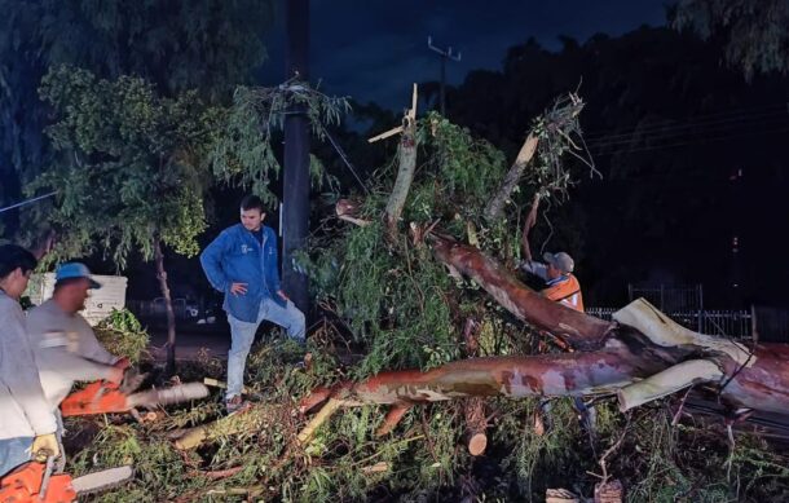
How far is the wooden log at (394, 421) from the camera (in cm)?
488.7
